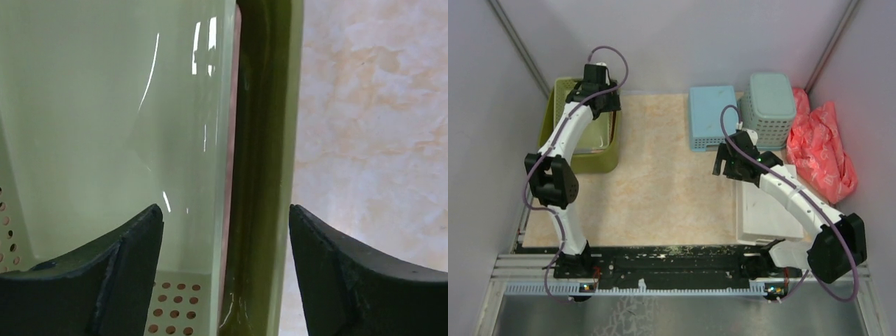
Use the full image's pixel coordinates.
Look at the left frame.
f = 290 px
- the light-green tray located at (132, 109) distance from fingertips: 157 mm
